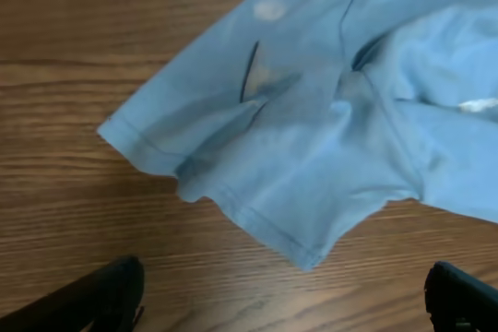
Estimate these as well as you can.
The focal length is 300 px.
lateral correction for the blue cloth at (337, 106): right
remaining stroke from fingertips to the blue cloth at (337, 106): 111 millimetres
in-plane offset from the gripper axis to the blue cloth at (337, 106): 32 millimetres right, then 25 millimetres up
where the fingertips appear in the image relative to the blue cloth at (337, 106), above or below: below
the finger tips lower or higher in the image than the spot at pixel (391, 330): higher
